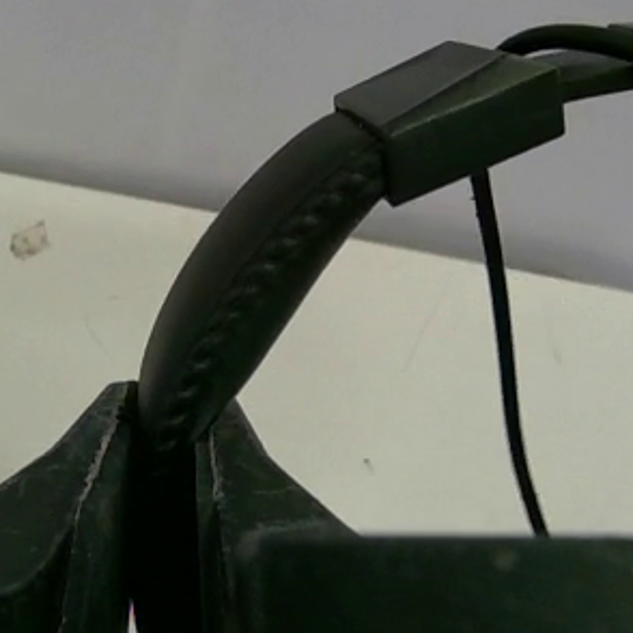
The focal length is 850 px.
Input: The spot occupied by the curved headband at column 248, row 272 is where the squarish slider block at column 442, row 110 needs to end up; what move in the camera's left/right, up/down and forward/back directions gets it there?
(A) right: 0.024 m, up: 0.020 m, forward: 0.005 m
(B) left: 0.024 m, down: 0.020 m, forward: 0.005 m
(C) left: 0.024 m, up: 0.020 m, forward: 0.005 m
(D) right: 0.024 m, down: 0.020 m, forward: 0.005 m
Output: (B)
Input: Assess: is the squarish slider block at column 442, row 110 narrow enough for a finger spread of 0.058 m?
(A) Yes
(B) No
Output: (A)
